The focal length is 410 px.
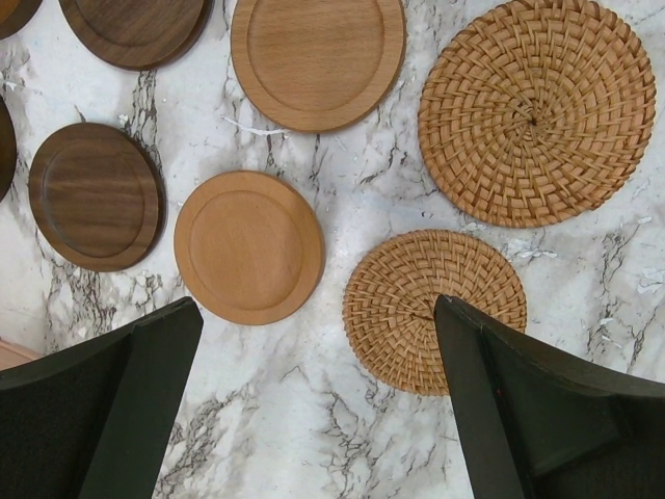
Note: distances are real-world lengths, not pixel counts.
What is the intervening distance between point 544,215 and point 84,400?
0.670ft

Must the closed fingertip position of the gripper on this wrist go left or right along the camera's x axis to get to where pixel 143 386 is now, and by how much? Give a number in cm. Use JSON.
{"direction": "left", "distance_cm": 4.3}

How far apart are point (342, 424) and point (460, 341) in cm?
15.8

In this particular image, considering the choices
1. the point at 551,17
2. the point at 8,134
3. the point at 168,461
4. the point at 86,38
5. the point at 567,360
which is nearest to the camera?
the point at 567,360

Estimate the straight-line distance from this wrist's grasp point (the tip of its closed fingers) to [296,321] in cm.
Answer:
9.9

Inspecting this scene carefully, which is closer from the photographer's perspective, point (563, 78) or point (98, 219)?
point (563, 78)

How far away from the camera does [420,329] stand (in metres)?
0.226

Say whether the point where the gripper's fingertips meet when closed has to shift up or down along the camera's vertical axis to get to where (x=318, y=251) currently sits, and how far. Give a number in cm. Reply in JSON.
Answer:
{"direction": "up", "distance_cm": 2.1}

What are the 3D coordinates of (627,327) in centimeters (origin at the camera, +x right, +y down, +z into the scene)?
(15.4, 3.9, 21.3)

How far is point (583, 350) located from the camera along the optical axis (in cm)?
22.0

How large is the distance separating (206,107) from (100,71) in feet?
0.222

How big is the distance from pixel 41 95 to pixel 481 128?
254mm

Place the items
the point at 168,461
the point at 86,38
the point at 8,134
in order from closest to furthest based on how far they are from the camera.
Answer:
the point at 86,38 → the point at 8,134 → the point at 168,461

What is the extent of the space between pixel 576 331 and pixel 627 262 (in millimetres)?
44

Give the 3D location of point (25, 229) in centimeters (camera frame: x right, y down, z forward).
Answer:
(-20.3, -1.7, 26.3)

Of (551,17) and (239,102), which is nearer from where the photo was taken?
(551,17)

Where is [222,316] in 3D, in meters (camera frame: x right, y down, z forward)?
(-0.068, 0.037, 0.244)

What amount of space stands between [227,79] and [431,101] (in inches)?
4.34

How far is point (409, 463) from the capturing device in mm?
252

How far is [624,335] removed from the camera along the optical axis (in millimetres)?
214

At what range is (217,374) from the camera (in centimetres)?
26.2

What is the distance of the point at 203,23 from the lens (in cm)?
21.4

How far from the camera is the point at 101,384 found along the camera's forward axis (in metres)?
0.086

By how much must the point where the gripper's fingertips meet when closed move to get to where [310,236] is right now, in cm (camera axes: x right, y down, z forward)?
(-0.7, -2.9, 7.5)

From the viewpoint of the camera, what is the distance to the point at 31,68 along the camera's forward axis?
0.238 m

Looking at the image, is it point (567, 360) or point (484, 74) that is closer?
point (567, 360)

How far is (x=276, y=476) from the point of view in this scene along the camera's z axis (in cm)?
27.1
